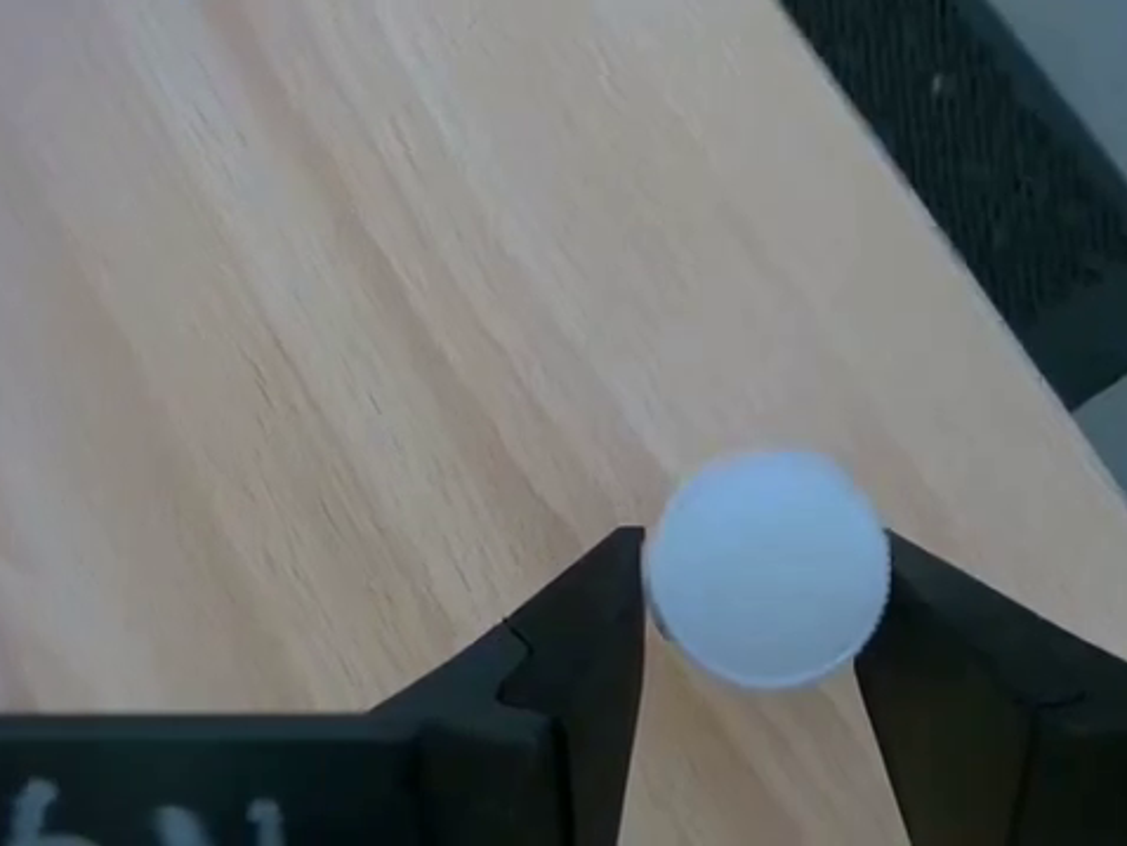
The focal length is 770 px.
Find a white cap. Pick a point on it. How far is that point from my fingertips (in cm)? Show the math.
Where the fingertips would meet: at (749, 560), depth ≈ 10.9 cm
White cap: at (767, 552), depth ≈ 8.1 cm
Forward = object depth - fingertip depth = 8.1 - 10.9 = -2.8 cm
Right of the fingertips ≈ -0.1 cm
Down from the fingertips ≈ -0.6 cm
Straight-line distance = sqrt(forward^2 + right^2 + down^2) = sqrt((-2.8)^2 + (-0.1)^2 + (-0.6)^2) = 2.9 cm
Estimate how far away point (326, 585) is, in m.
0.142
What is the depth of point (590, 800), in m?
0.072
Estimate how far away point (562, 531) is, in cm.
14.2
